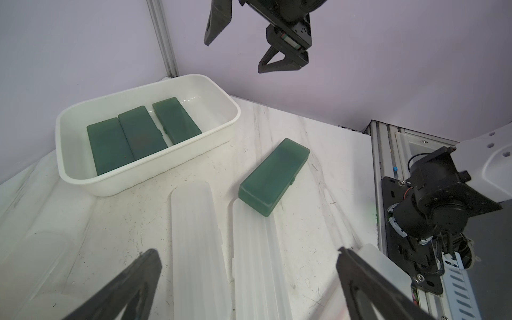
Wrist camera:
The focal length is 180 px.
The lateral correction needed for the green case at x=265, y=184 is to the right.
Relative to the camera, the green case at x=265, y=184 sits at a depth of 334 mm.
